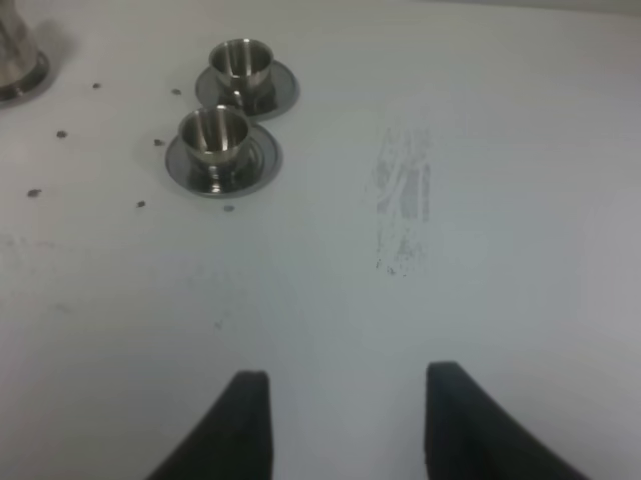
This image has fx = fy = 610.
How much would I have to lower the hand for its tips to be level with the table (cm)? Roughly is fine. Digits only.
25
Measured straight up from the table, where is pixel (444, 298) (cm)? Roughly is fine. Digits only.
0
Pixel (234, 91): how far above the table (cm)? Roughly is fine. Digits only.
2
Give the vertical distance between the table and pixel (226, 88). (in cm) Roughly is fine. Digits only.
2
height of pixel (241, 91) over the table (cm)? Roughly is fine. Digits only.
2
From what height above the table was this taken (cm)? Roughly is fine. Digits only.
37
